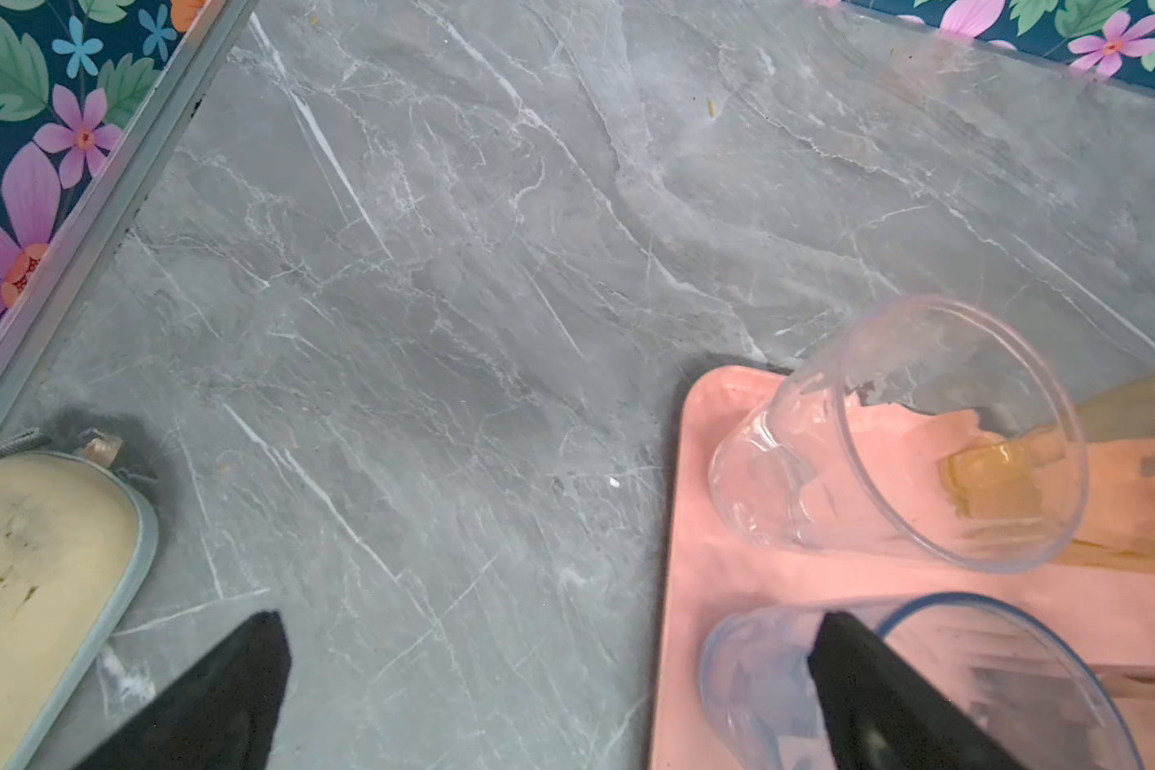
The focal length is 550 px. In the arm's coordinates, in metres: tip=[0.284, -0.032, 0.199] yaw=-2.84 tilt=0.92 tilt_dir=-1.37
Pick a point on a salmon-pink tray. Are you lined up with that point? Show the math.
Salmon-pink tray: pixel (1122, 618)
Where the gripper would land if lowered vertically: (510, 619)
Gap right in the picture ≈ 0.336 m
Gap up in the picture ≈ -0.001 m
Picture right, in the arm's axes = (cos(yaw), sin(yaw)) = (cos(-2.84), sin(-2.84)) = (-0.955, -0.297)
Picture up, in the arm's axes = (-sin(yaw), cos(yaw)) = (0.297, -0.955)
Move = gap right × picture right + gap up × picture up = 0.336 × (-0.955, -0.297) + (-0.001) × (0.297, -0.955) = (-0.321, -0.099) m
Target = tip + move = (0.284, -0.032) + (-0.321, -0.099) = (-0.037, -0.131) m
Distance to move = √((-0.321)² + (-0.099)²) = 0.336 m
Lined up (within 0.02 m)? 0.336 ≥ 0.02, so no
